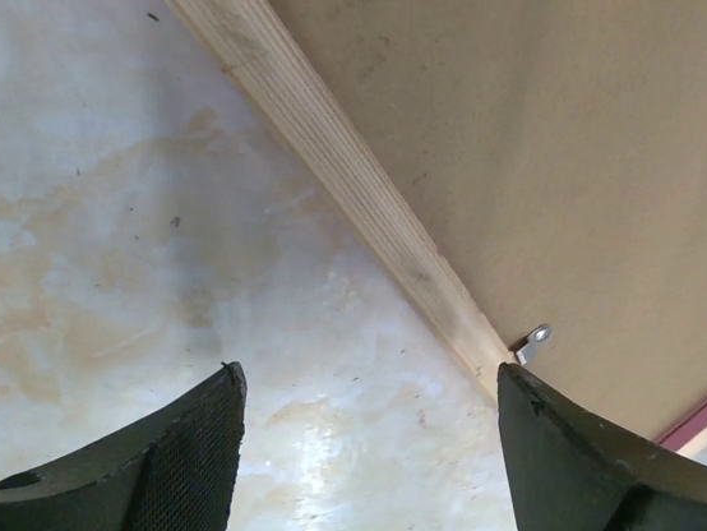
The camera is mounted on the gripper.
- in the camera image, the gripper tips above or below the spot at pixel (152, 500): Above.
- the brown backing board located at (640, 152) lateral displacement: Right 85 mm.
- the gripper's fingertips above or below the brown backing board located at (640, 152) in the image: Below.
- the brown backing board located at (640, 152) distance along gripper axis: 68 mm.
